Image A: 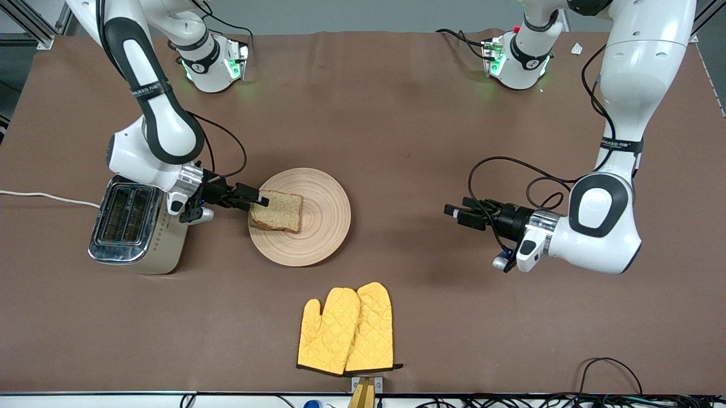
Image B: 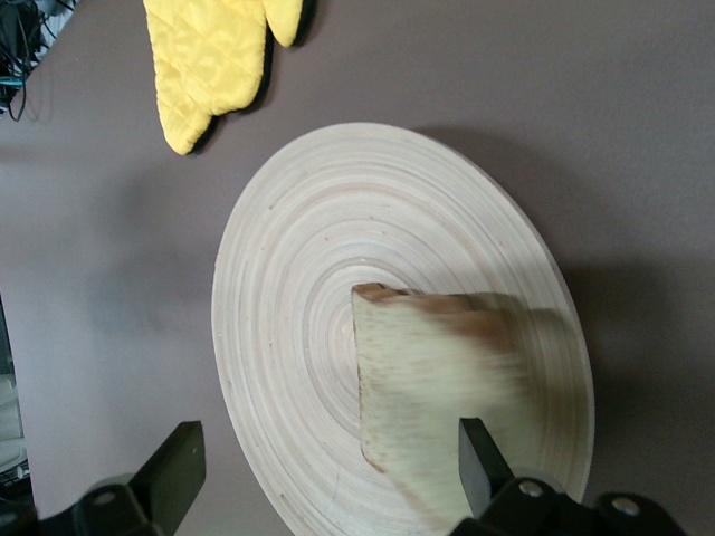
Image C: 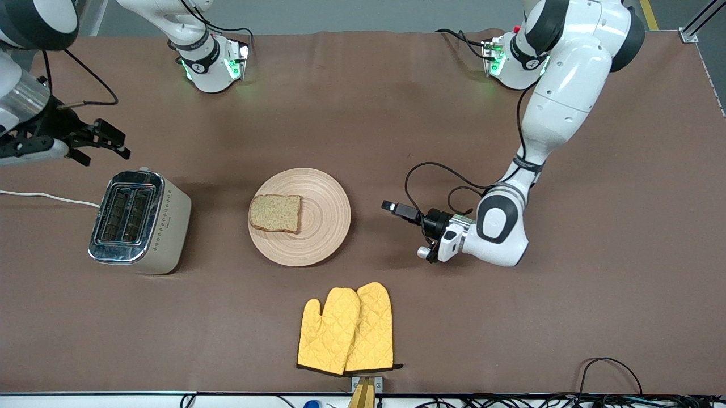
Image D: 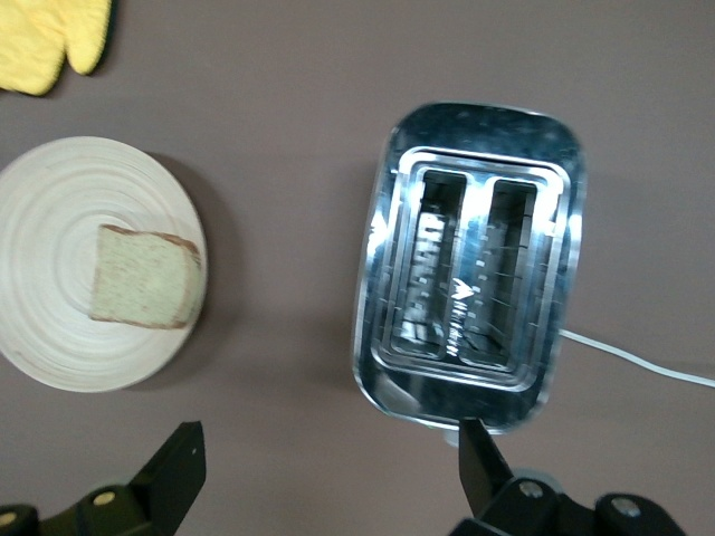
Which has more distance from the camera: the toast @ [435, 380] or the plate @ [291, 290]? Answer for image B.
The plate.
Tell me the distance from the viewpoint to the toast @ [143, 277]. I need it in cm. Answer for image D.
Approximately 50.0 centimeters.
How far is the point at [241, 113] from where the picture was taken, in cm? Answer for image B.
Approximately 39.6 centimeters.
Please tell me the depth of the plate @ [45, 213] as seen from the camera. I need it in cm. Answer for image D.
Approximately 53.4 centimeters.
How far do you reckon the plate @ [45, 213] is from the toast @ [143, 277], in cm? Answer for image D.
Approximately 16.6 centimeters.
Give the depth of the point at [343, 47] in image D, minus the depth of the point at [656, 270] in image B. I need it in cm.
30.9 centimeters.
